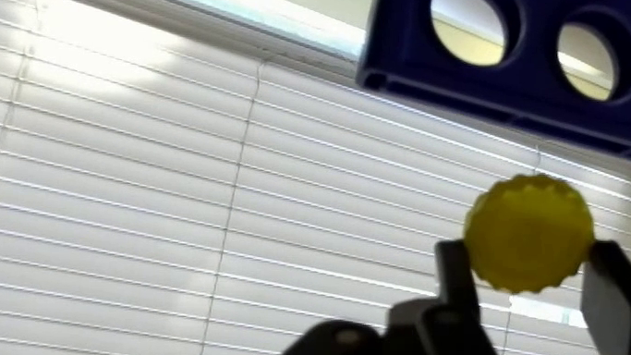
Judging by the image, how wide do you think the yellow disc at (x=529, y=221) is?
I'd put it at 3 cm.

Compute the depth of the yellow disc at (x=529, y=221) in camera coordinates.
Close to 16 cm.

